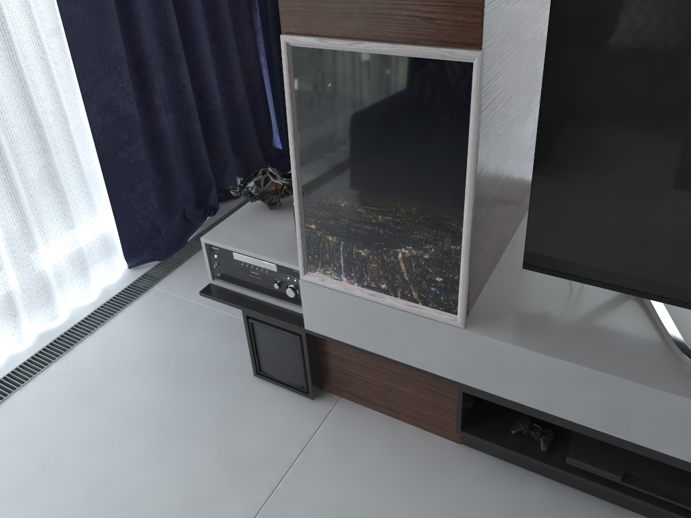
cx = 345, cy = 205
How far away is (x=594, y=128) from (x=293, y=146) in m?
0.72

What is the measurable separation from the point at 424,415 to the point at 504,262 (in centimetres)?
53

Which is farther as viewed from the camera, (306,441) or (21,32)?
(21,32)

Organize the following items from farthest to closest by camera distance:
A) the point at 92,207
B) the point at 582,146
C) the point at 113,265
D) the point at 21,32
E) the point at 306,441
1. the point at 113,265
2. the point at 92,207
3. the point at 21,32
4. the point at 306,441
5. the point at 582,146

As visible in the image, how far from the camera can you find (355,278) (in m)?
1.65

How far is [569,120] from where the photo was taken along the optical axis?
4.41 feet

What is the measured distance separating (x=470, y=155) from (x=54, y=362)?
1.79 m

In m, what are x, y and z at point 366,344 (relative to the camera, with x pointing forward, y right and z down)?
(1.73, 0.06, 0.40)

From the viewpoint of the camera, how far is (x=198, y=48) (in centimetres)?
280

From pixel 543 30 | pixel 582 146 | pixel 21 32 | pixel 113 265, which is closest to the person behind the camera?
pixel 582 146

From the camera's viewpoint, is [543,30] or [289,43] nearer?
[289,43]

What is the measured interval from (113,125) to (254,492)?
157 centimetres

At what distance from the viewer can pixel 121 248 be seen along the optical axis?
2734 mm

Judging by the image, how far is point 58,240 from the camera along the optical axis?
240 cm

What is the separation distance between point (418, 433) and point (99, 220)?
160 cm

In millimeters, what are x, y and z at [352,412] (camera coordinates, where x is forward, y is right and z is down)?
(1943, 23, 674)

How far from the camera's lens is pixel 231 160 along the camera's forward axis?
10.3 ft

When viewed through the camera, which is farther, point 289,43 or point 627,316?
point 627,316

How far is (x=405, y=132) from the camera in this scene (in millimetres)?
1379

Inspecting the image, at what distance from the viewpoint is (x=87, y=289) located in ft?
8.30

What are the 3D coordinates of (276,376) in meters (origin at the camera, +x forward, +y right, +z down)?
(2.04, -0.24, 0.58)

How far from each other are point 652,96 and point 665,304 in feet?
2.01

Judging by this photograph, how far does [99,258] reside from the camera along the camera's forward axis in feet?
8.54
